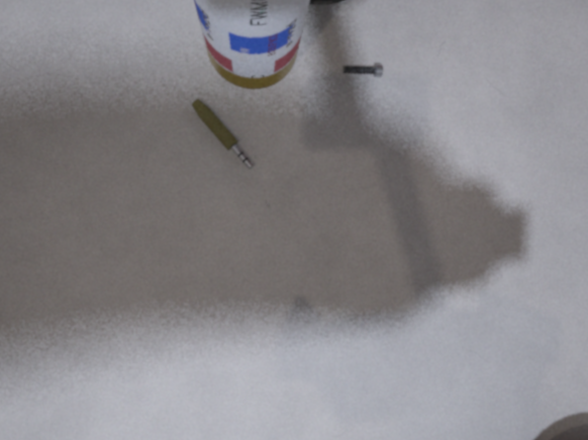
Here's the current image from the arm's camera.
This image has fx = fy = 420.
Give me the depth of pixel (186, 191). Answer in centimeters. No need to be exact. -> 21
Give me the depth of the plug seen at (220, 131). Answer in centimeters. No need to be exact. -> 20
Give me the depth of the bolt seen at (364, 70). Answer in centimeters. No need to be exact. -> 21
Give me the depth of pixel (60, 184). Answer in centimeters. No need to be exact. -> 20
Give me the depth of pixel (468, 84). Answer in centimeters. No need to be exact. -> 22
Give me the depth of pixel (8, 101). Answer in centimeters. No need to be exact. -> 20
